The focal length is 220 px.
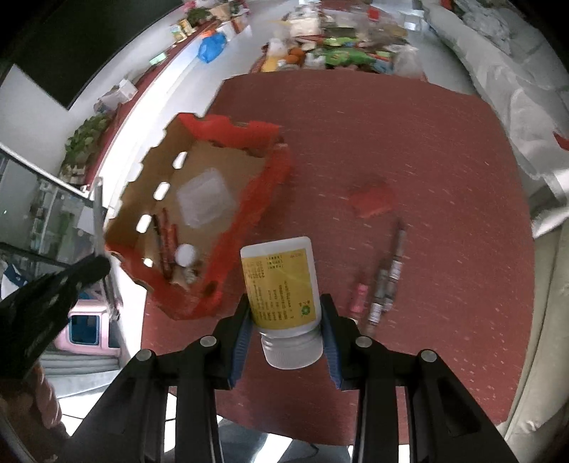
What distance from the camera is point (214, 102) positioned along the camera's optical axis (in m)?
0.455

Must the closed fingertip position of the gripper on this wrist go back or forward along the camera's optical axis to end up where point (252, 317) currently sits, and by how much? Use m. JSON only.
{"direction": "back", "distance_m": 0.026}

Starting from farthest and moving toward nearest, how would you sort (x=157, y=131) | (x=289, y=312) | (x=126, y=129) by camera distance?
(x=157, y=131) → (x=126, y=129) → (x=289, y=312)

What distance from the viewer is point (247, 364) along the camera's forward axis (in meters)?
0.290

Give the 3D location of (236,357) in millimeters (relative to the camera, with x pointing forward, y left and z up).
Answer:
(74, 19, -43)

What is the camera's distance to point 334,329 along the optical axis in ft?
0.279

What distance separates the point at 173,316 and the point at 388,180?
36.9 centimetres

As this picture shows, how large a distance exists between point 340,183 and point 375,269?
144mm

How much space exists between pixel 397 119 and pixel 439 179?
149 mm

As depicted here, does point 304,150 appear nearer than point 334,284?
No

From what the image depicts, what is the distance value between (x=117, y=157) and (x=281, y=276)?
1.709 metres

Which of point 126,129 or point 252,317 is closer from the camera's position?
point 252,317

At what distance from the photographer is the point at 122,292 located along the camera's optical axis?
101.8 centimetres

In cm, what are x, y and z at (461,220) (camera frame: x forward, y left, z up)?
(27.6, -28.8, 3.8)

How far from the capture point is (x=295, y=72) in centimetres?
43.2

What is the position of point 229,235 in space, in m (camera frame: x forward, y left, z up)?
(0.275, 0.073, 0.010)

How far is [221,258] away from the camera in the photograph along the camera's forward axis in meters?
0.280

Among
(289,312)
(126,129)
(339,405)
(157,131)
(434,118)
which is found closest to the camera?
(289,312)

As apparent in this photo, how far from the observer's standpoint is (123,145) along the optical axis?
1.162 m

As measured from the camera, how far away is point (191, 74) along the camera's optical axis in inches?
59.83

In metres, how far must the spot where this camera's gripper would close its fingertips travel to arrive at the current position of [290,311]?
0.038

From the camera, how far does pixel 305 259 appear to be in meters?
0.096

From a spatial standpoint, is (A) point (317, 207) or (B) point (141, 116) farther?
(B) point (141, 116)

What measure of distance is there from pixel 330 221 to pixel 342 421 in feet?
1.010

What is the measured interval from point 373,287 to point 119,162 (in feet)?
5.633

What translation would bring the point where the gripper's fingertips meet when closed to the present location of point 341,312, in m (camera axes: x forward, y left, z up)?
(0.156, -0.075, -0.059)

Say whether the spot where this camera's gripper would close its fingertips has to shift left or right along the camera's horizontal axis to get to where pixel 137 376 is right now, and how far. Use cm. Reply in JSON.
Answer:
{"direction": "left", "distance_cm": 5.2}
